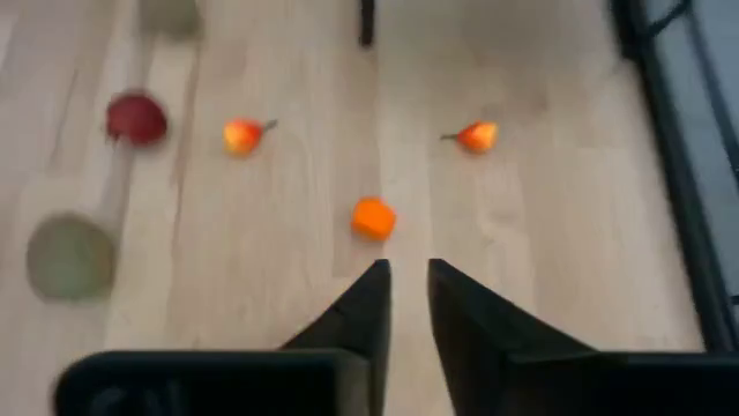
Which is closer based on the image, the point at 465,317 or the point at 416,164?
the point at 465,317

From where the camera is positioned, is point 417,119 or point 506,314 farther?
point 417,119

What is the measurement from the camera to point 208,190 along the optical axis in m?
0.350

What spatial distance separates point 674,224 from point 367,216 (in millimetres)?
319

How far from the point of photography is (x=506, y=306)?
73mm

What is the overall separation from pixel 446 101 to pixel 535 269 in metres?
0.194

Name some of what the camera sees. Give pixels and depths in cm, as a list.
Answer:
- orange ball (372, 217): 32.1 cm

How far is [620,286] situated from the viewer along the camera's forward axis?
0.355m

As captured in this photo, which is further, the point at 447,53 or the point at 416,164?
the point at 447,53

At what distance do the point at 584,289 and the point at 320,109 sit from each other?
314mm

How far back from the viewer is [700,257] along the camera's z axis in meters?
0.356

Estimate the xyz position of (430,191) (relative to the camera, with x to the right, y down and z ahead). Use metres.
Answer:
(0.058, -0.019, 0.367)

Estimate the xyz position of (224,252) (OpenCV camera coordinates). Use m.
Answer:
(-0.132, 0.038, 0.335)

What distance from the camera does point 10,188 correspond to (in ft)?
1.102

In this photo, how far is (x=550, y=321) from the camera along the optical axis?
340 millimetres

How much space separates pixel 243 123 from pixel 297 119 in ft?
0.182

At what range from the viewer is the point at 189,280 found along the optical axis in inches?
12.82

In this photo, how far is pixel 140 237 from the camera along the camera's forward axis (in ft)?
1.092
